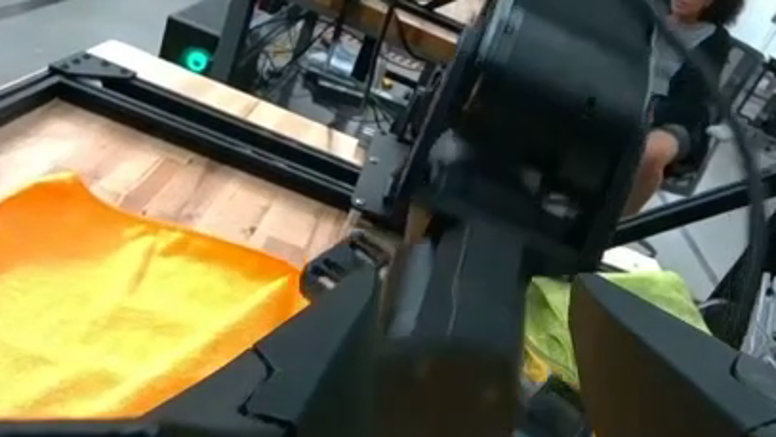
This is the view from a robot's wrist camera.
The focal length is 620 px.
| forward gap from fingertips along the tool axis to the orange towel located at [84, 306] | 250 mm |
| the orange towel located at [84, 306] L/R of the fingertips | Left |
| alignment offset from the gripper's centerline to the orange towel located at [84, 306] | Left by 233 mm / down by 146 mm |
